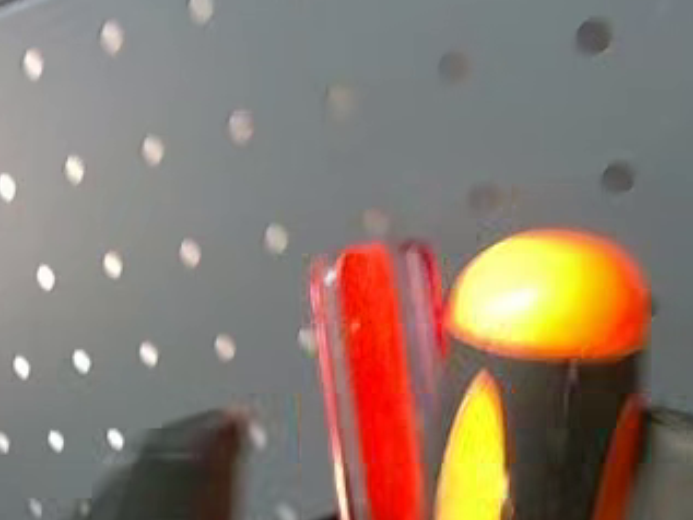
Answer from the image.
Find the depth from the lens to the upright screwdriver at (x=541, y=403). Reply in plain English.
Relative to the camera, the upright screwdriver at (x=541, y=403) sits at a depth of 8.9cm.
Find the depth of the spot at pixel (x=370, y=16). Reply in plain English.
Relative to the camera, the spot at pixel (x=370, y=16) sits at a depth of 16.5cm.
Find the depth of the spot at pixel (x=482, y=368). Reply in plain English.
Relative to the camera, the spot at pixel (x=482, y=368) sits at a depth of 9.3cm.
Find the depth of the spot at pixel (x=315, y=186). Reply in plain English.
Relative to the camera, the spot at pixel (x=315, y=186) sits at a depth of 18.2cm.
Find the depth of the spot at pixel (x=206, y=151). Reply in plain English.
Relative to the camera, the spot at pixel (x=206, y=151) sits at a depth of 19.2cm.
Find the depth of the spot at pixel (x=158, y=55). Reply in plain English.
Relative to the camera, the spot at pixel (x=158, y=55) sits at a depth of 19.0cm.
